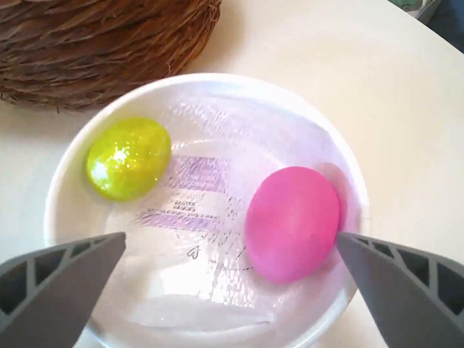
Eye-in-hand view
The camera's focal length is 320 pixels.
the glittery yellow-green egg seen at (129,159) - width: 4 cm.
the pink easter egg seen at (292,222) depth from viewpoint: 13 cm.
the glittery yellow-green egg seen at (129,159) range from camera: 14 cm.
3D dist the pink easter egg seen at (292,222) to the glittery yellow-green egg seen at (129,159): 8 cm.
